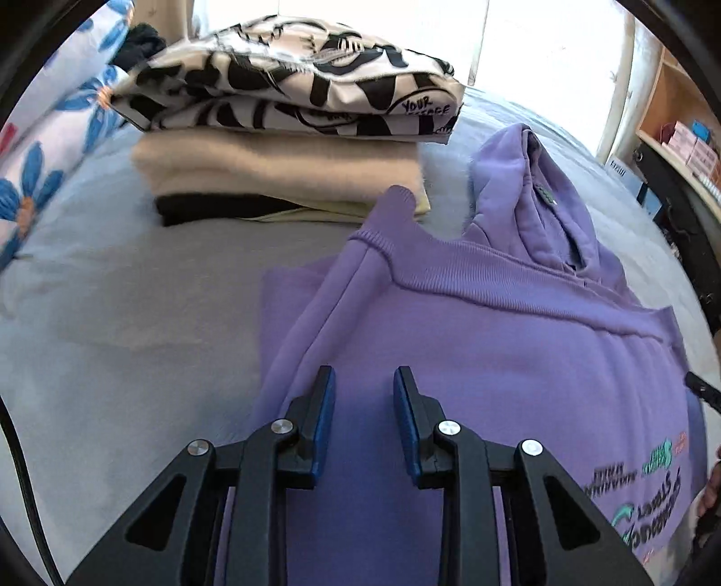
Find the distance between the surface at x=354, y=416 and the camera.
=> About 13.1cm.
What's the camera's distance to the surface at x=291, y=72?
=> About 12.3cm.
I need to know if the surface at x=576, y=235 is closer than 10cm to the camera. (yes/no)
=> No.
closer one? the surface at x=159, y=263 / the surface at x=470, y=382
=> The surface at x=470, y=382.
How far from the camera would you say the surface at x=409, y=266 is?
=> About 17.8cm.
